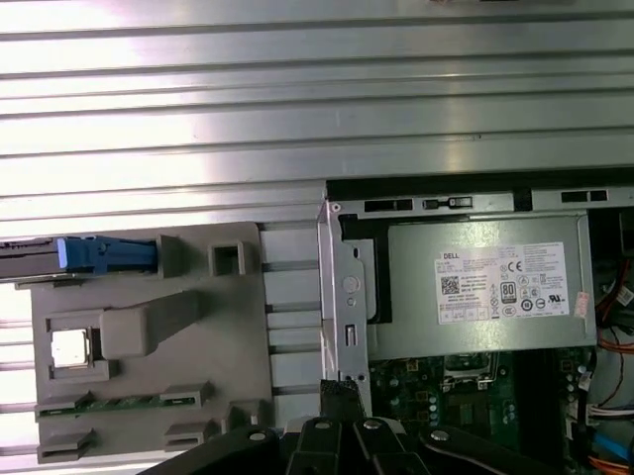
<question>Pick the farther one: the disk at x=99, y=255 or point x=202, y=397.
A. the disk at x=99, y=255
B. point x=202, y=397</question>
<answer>B</answer>
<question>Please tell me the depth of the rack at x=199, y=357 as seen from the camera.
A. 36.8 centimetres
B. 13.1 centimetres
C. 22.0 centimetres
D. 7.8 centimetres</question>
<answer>A</answer>
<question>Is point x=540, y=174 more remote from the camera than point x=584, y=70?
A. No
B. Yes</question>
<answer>A</answer>
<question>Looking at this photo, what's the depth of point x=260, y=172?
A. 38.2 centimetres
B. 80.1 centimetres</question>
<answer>A</answer>
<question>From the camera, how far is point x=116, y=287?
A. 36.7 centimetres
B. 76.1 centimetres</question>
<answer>A</answer>
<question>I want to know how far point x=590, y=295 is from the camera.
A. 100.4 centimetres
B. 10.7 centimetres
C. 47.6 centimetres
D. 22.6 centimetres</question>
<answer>D</answer>
